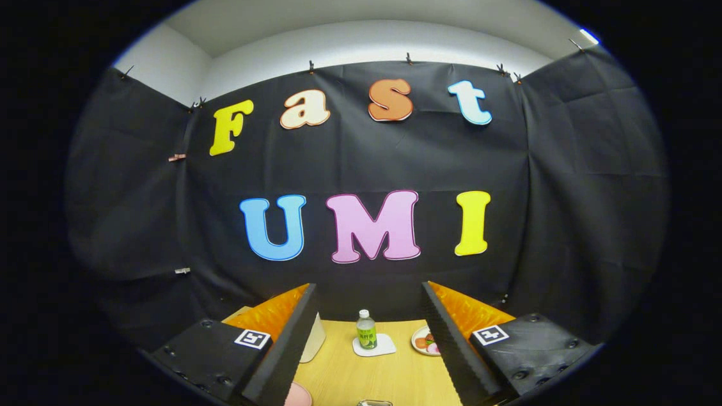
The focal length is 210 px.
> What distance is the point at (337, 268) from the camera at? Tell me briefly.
The range from the camera to the point at (337, 268) is 80.4 cm.
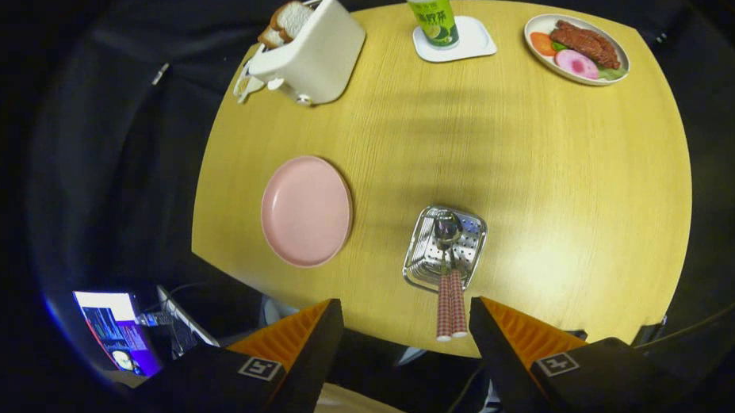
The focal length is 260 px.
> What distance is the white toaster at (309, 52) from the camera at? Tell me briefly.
The range from the camera to the white toaster at (309, 52) is 33.2 cm.
